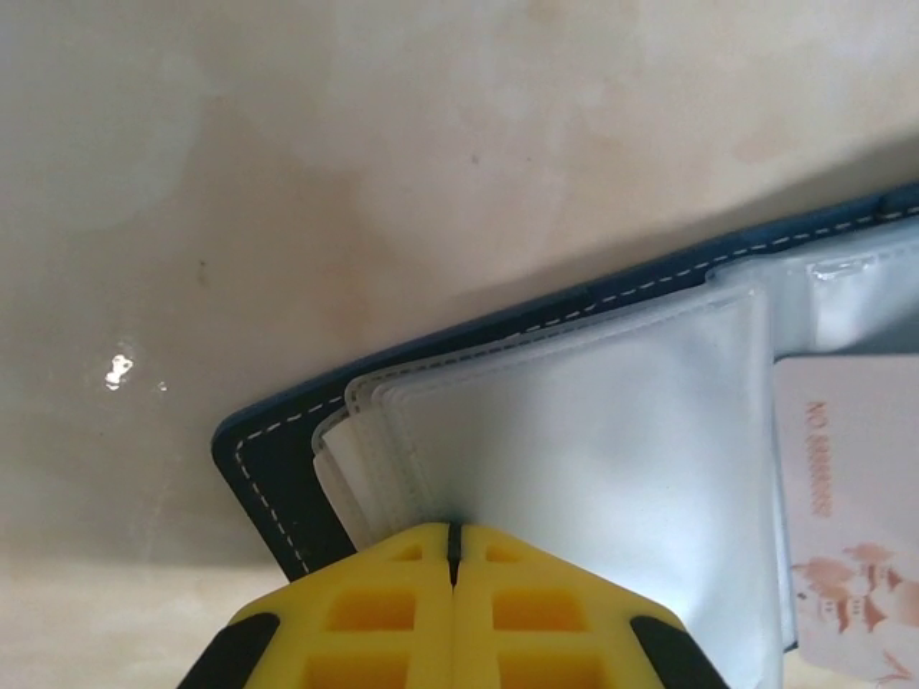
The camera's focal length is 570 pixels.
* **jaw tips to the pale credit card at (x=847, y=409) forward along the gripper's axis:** 5 mm.
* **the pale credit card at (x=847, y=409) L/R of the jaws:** Right.
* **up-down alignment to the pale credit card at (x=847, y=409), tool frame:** Up: 25 mm.
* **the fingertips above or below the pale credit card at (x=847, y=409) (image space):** Below.
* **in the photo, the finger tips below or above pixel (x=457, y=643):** Above.
